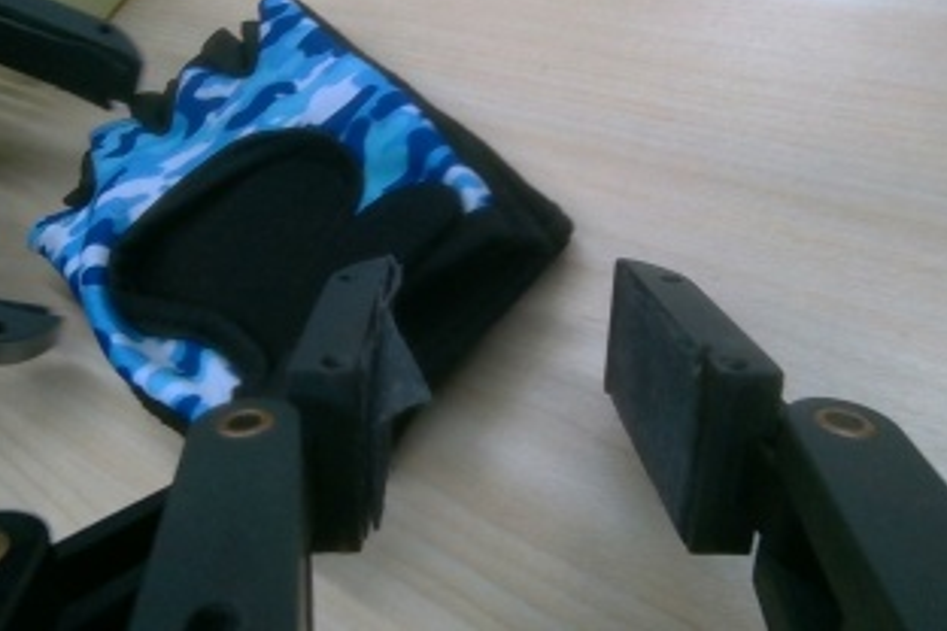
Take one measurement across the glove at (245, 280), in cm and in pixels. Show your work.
True size ~ 7.8 cm
Endpoints: (140, 395), (415, 95)
Size in the image = sqrt((415 - 140)**2 + (395 - 95)**2) = 407 px
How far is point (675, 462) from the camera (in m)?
0.08
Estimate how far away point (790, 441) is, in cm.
6.6
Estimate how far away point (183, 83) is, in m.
0.16
